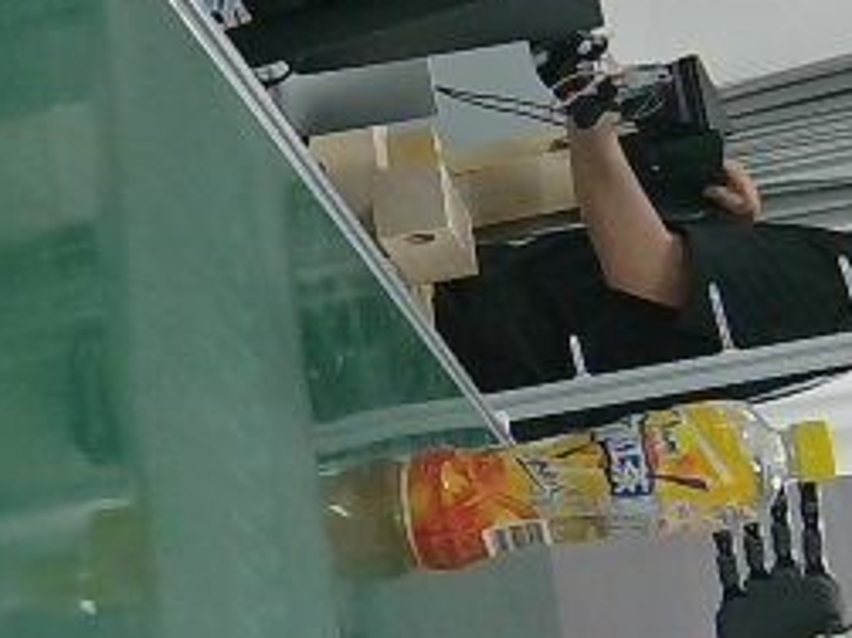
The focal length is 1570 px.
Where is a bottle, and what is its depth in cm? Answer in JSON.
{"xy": [544, 486], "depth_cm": 86.1}
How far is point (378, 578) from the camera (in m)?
0.728
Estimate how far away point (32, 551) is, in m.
0.346
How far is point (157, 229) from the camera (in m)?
0.477
